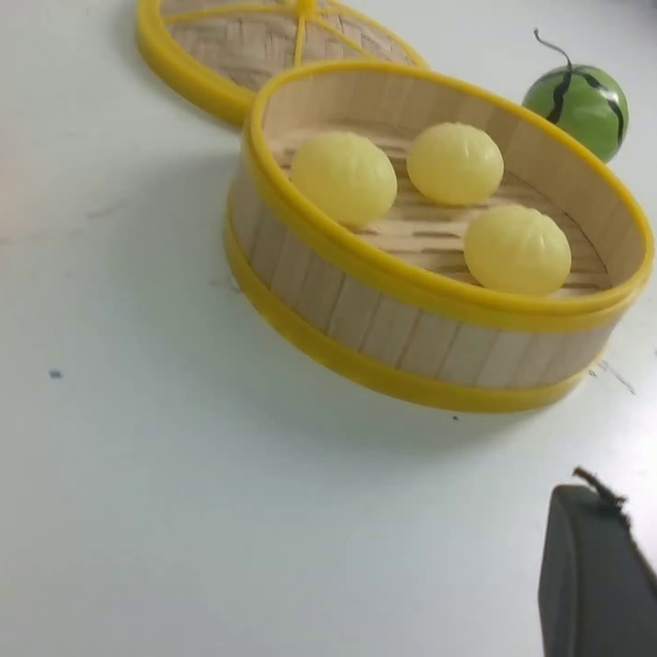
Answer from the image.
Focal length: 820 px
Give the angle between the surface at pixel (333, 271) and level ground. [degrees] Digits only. 87
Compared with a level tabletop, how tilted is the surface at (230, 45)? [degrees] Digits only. 14
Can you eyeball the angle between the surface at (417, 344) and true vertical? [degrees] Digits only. 3
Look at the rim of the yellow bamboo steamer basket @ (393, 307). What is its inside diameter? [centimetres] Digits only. 19.4
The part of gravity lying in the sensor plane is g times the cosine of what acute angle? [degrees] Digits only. 38
